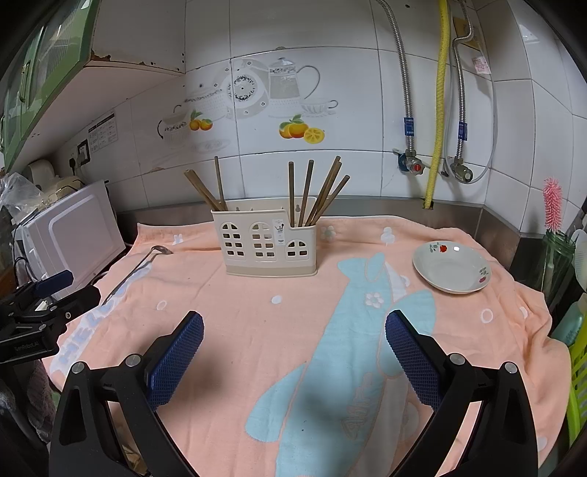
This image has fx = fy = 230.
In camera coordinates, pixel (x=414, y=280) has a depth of 15.9 inches.
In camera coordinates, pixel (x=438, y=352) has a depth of 2.6 inches.
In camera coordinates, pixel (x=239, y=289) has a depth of 16.6 inches.
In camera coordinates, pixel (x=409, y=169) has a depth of 15.5 inches.
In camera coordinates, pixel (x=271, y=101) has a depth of 16.4 inches.
